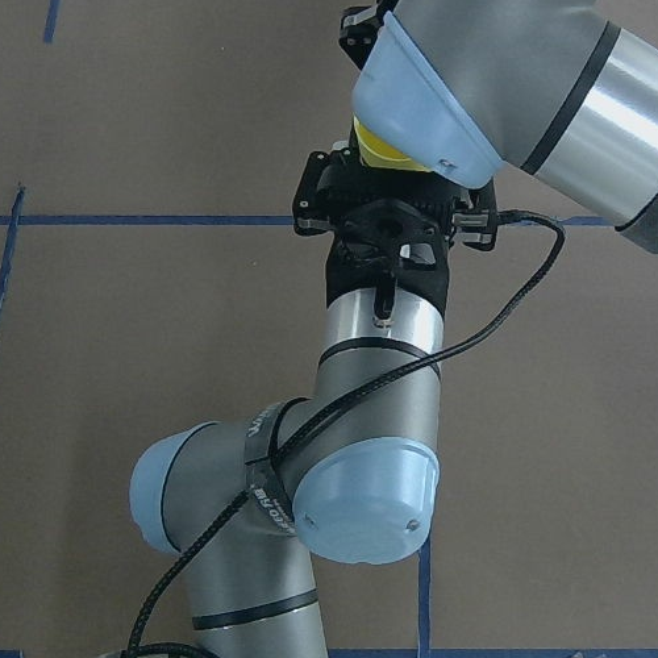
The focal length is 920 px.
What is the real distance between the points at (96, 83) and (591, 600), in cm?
70.4
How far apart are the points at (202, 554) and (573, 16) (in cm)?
35.9
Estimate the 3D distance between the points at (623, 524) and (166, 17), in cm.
69.8
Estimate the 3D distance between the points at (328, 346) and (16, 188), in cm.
51.9
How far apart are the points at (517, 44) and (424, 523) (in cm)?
25.5
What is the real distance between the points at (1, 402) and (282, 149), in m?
0.35
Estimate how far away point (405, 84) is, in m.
0.39
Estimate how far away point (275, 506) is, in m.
0.52
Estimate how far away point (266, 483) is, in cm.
51.6
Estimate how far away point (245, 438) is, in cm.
53.3
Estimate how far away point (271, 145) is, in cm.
93.0
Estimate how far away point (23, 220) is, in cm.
89.5
